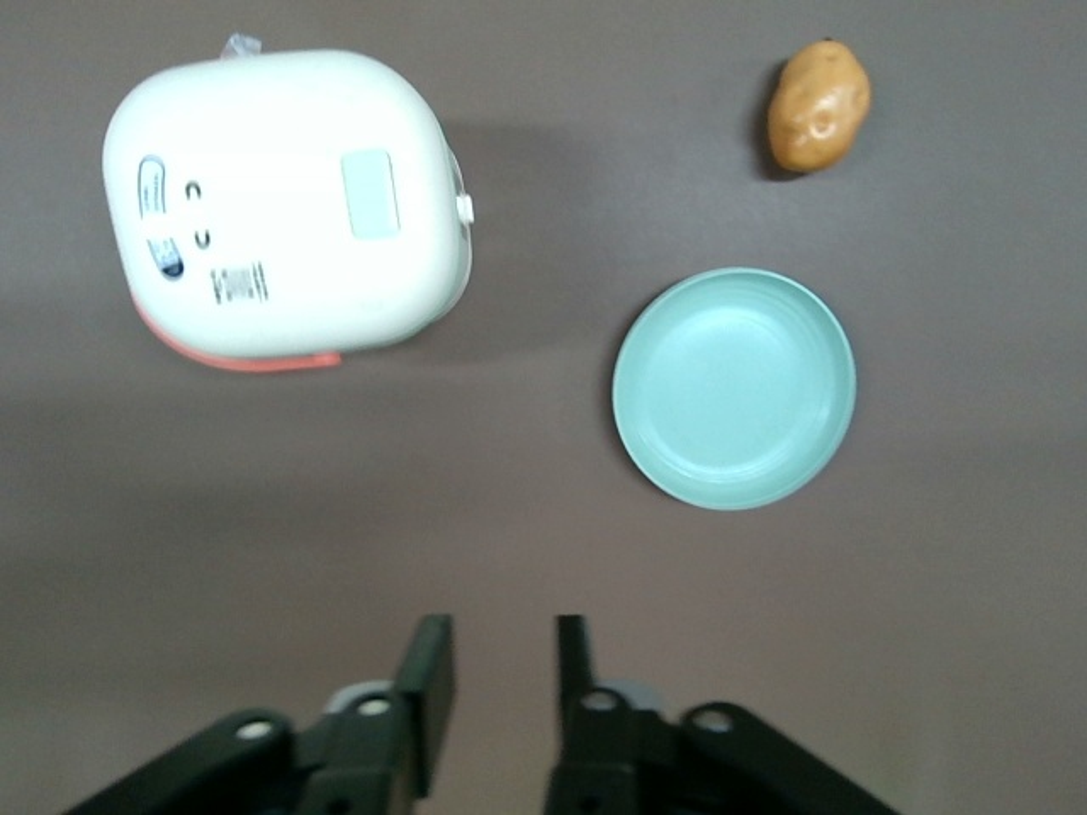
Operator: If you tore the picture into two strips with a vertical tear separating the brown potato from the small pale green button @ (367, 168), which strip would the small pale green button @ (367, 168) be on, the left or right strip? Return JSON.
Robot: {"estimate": "left"}
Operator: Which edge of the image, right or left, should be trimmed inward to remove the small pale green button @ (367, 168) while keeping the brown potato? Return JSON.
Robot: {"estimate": "left"}
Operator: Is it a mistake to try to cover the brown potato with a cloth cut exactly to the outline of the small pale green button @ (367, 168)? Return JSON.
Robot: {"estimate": "yes"}
